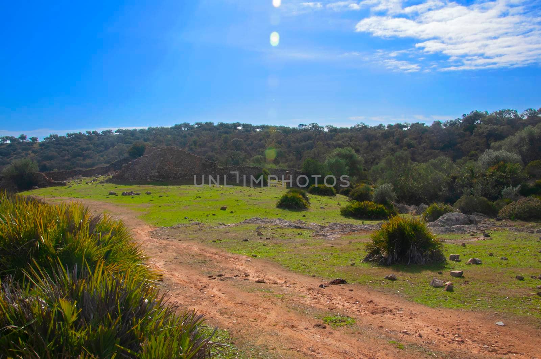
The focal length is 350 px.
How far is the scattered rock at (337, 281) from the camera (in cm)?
682.8
